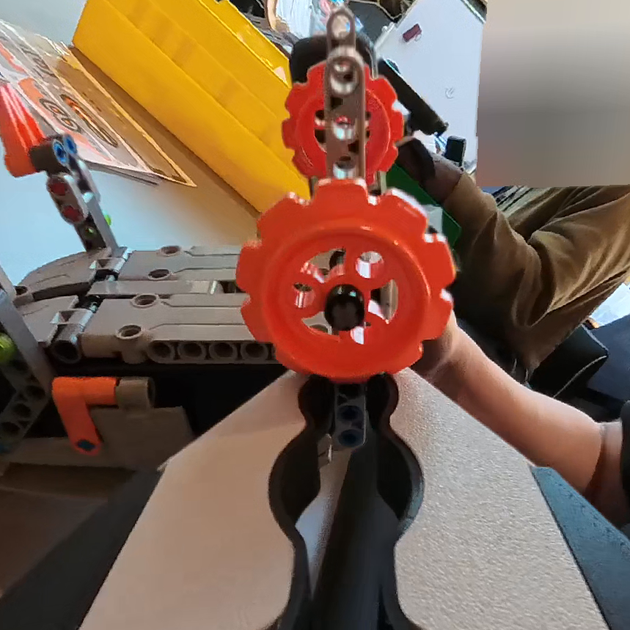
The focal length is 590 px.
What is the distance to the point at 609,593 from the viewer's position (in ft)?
0.219

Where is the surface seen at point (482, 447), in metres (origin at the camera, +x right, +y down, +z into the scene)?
(0.029, 0.023, 0.095)

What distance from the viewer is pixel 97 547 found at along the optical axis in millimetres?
80

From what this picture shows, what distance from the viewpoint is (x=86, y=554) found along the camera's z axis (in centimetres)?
7.9

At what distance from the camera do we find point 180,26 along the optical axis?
21.67 inches

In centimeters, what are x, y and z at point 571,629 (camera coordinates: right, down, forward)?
(3.1, 3.7, 6.3)

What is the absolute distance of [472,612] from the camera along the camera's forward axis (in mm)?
66

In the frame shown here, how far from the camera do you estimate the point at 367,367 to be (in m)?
0.108

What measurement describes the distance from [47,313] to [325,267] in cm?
9.5

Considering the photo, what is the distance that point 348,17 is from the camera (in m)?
0.170

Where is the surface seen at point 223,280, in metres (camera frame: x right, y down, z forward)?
(-0.026, -0.008, 0.179)

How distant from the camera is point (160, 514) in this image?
0.085 metres

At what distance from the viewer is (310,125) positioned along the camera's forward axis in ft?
0.656
